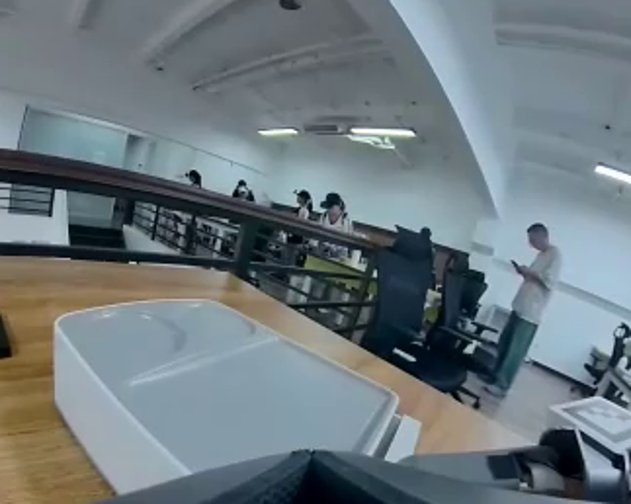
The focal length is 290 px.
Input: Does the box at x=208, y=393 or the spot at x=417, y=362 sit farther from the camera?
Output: the spot at x=417, y=362
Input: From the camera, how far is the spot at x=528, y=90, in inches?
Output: 141.8 inches
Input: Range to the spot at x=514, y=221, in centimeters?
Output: 501.3 centimeters
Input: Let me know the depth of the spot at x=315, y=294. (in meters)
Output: 3.028 meters
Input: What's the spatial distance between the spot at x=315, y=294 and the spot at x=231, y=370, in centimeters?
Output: 282.4 centimeters
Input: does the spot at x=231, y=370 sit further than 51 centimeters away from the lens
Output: no
